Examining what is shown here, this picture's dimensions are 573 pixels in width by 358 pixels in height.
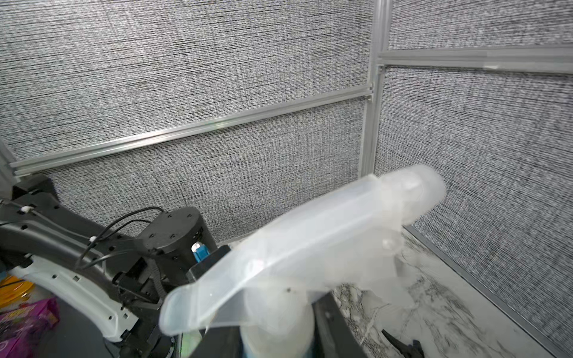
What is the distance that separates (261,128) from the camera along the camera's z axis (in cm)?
64.2

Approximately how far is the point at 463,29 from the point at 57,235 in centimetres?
79.2

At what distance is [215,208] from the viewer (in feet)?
2.349

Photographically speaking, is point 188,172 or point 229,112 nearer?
point 229,112

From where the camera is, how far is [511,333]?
414 millimetres

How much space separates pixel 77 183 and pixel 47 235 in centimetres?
41.6

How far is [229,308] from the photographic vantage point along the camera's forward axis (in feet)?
0.222

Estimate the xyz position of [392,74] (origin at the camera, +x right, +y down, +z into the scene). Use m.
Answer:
(0.357, -0.294, 0.630)

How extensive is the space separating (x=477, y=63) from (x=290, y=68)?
16.60 inches

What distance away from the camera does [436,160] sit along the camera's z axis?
1.833 feet

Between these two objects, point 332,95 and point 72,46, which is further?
point 332,95

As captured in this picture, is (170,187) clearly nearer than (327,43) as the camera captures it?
No

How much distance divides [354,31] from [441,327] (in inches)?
29.02

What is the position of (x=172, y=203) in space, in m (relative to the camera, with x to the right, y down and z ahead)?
(-0.356, 0.092, 0.664)

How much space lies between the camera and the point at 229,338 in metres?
0.061

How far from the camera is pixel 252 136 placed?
0.643m

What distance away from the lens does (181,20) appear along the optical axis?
477mm
